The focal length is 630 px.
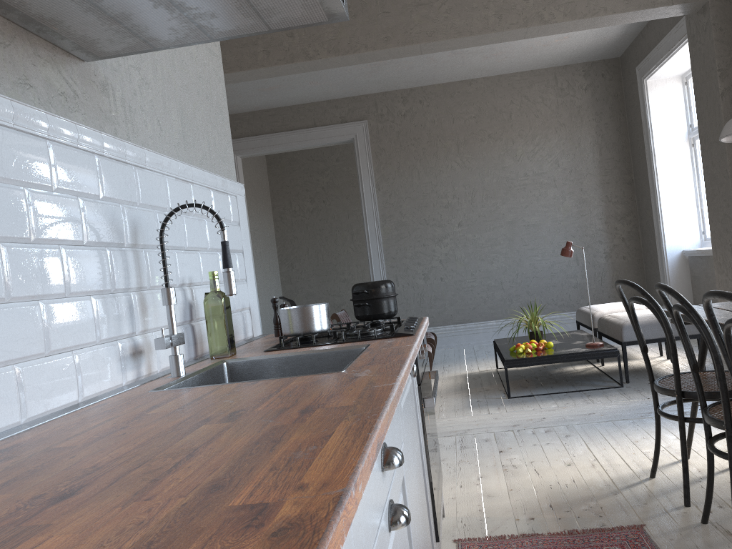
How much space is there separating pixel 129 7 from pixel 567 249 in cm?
410

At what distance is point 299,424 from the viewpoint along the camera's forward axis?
3.15 feet

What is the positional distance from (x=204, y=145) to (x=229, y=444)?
182cm

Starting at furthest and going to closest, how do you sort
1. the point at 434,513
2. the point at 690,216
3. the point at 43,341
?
the point at 690,216, the point at 434,513, the point at 43,341

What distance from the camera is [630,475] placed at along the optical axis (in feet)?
9.55

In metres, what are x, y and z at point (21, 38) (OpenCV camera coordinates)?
(-0.84, -0.53, 1.43)

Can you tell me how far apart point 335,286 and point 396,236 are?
2.74 metres

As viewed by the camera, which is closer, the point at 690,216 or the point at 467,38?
the point at 467,38

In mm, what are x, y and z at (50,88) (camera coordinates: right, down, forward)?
(-821, -444, 1516)

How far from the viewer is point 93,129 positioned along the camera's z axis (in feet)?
5.26

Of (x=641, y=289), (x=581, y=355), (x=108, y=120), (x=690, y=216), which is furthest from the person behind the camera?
(x=690, y=216)

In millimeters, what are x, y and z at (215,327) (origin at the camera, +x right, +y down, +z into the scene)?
(-567, 168, 2020)

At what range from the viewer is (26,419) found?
1.24 m

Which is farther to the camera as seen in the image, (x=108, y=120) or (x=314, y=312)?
(x=314, y=312)

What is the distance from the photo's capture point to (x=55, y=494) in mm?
752

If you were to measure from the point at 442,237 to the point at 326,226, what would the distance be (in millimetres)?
3063

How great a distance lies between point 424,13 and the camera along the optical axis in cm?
487

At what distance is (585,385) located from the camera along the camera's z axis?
16.1 feet

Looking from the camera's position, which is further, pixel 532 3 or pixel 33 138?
pixel 532 3

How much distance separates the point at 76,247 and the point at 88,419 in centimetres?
45

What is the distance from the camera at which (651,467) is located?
284 centimetres

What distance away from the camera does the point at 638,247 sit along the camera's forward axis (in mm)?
7708

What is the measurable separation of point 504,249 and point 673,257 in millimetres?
1946
